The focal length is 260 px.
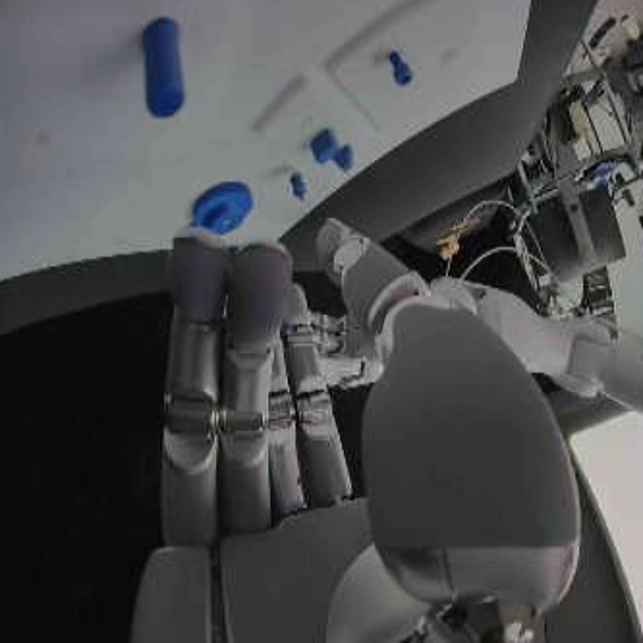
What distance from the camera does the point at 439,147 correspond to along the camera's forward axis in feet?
1.08

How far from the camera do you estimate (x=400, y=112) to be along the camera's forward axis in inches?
8.88

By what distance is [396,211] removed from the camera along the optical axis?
0.56 metres

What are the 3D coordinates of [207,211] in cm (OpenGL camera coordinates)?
(-11.2, 8.7, -23.6)

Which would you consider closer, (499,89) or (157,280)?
(499,89)

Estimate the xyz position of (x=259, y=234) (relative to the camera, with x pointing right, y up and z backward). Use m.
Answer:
(-0.089, 0.100, -0.366)

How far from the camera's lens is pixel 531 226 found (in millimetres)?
996

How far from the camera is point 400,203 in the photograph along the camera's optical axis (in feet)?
1.70

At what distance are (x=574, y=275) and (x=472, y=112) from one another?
1.21m

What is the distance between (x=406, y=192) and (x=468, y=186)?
0.725 feet

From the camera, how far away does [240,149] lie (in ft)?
0.65

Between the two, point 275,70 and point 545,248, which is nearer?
point 275,70

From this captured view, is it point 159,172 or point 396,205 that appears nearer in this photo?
point 159,172

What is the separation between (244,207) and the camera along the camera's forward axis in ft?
0.84

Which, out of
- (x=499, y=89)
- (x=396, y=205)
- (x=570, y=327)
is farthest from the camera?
(x=396, y=205)

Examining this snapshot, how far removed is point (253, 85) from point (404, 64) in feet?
0.34

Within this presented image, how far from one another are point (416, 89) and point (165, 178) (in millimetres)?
222

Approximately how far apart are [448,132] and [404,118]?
10.2 cm

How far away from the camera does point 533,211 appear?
898 mm

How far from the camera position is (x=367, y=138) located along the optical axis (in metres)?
0.25

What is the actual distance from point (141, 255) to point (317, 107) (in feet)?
0.77

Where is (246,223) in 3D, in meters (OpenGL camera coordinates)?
(-0.096, 0.100, -0.318)

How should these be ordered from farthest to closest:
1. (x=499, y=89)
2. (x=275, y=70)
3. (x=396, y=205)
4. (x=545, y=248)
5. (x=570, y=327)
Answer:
1. (x=545, y=248)
2. (x=396, y=205)
3. (x=570, y=327)
4. (x=499, y=89)
5. (x=275, y=70)
